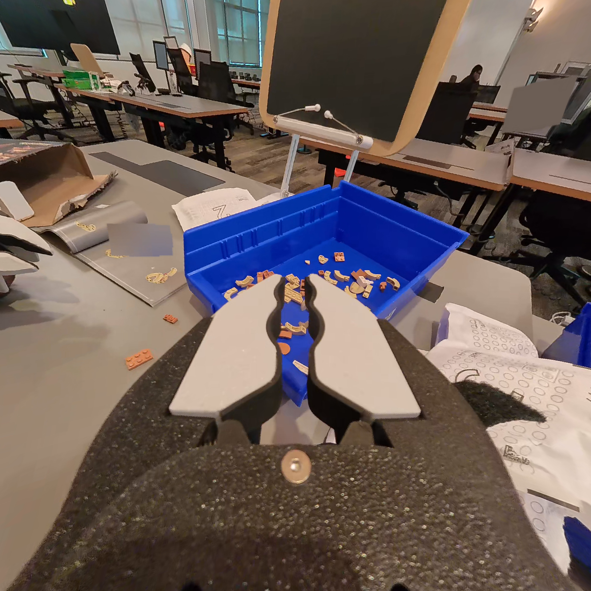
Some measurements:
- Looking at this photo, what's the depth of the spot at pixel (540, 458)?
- about 13.6 cm
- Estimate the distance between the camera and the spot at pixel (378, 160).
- about 144.8 cm
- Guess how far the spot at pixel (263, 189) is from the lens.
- about 64.4 cm
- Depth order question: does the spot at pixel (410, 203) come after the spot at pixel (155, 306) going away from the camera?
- yes
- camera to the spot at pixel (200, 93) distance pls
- about 279.4 cm
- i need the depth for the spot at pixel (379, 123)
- about 39.4 cm
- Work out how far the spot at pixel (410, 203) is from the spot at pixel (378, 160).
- about 121.5 cm
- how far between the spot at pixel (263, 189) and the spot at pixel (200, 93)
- about 310.0 cm
